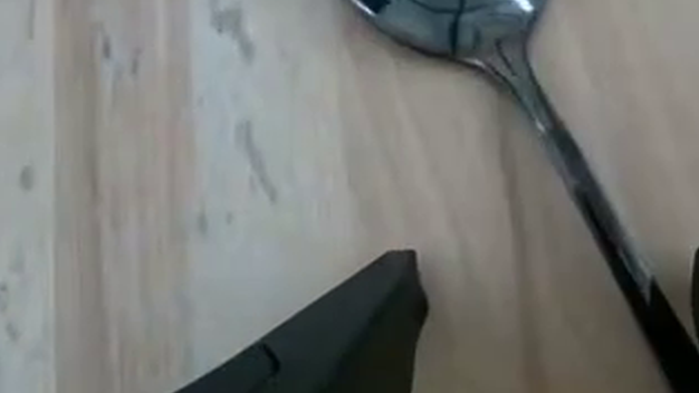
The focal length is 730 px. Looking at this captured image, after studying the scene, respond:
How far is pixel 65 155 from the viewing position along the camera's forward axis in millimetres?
120

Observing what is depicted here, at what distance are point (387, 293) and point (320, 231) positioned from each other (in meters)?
0.024

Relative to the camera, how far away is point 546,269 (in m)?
0.104

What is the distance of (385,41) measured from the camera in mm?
113

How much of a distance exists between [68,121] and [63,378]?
0.126 ft

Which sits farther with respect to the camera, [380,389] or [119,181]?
[119,181]

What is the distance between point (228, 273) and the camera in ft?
0.370

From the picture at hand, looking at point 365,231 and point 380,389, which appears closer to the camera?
point 380,389

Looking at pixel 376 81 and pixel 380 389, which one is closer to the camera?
pixel 380 389

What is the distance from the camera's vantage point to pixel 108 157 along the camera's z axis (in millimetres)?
118

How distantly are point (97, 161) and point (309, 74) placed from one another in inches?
1.37

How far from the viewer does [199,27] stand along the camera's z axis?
0.389 ft

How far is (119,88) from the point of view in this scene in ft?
0.392

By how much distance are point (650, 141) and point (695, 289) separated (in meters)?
0.023

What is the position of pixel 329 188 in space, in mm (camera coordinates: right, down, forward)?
(-3, -1, 112)

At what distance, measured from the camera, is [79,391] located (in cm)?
11.5

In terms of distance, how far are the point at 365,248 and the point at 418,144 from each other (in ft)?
0.058

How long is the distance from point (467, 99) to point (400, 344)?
0.039 meters

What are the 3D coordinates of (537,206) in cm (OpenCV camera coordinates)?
(2.8, 0.2, 10.5)

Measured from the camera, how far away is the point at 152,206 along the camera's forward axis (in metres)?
0.117

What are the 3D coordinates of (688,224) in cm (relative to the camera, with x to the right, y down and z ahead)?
(5.0, 0.4, 10.1)
